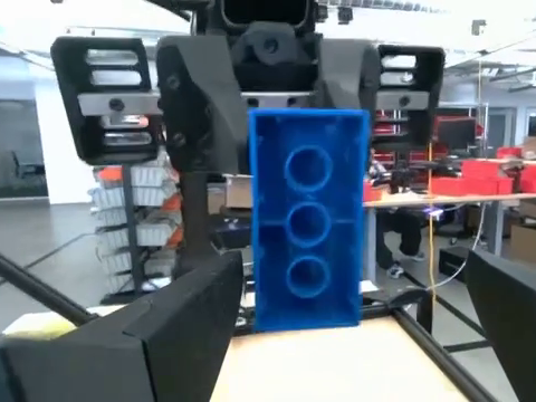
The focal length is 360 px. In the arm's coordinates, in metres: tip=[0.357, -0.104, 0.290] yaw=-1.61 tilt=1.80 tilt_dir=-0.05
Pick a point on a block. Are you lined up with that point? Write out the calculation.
Block: pixel (307, 218)
Where the gripper would land, going straight down: (354, 263)
Offset right in the image ≈ -0.013 m
Offset up in the image ≈ 0.002 m
Image right, in the arm's axes = (cos(yaw), sin(yaw)) = (cos(-1.61), sin(-1.61)) = (-0.039, -0.999)
Image up, in the arm's axes = (-sin(yaw), cos(yaw)) = (0.999, -0.039)
Move = offset right · image right + offset up · image up = -0.013 · (-0.039, -0.999) + 0.002 · (0.999, -0.039) = (0.003, 0.013) m
Target = tip + move = (0.357, -0.104) + (0.003, 0.013) = (0.360, -0.091) m
Length of the move = √(0.003² + 0.013²) = 0.013 m
Lined up (within 0.02 m)? 0.013 < 0.02, so yes
